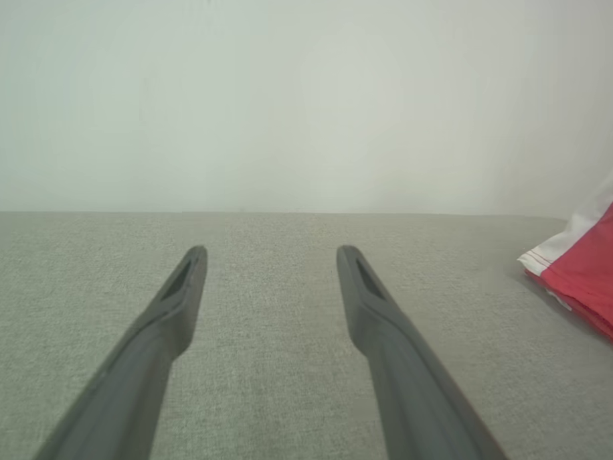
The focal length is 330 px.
I'd like the distance from the camera to pixel column 11, row 436.
A) 13.1 centimetres B) 7.3 centimetres C) 4.1 centimetres D) 2.3 centimetres
A) 13.1 centimetres
Guess how far pixel column 210, row 331 is from the lens.
A) 21.0 centimetres B) 32.0 centimetres C) 48.6 centimetres
A) 21.0 centimetres
Taking depth into account, what's the distance between pixel column 29, row 298 and pixel column 11, row 436?
A) 5.5 centimetres B) 20.7 centimetres C) 40.3 centimetres D) 10.7 centimetres
D) 10.7 centimetres
Give the depth of pixel column 175, row 413 relative to the camera.
A) 32.8 centimetres B) 15.8 centimetres
B) 15.8 centimetres
Pixel column 142, row 327 from pixel column 551, row 248, distance?
A) 38.3 centimetres B) 22.1 centimetres
A) 38.3 centimetres
Estimate the camera's range to pixel column 551, row 248.
A) 52.6 centimetres B) 33.7 centimetres C) 21.5 centimetres
B) 33.7 centimetres
Pixel column 542, row 152 — depth?
A) 74.8 centimetres B) 147.7 centimetres C) 105.1 centimetres D) 53.3 centimetres
A) 74.8 centimetres
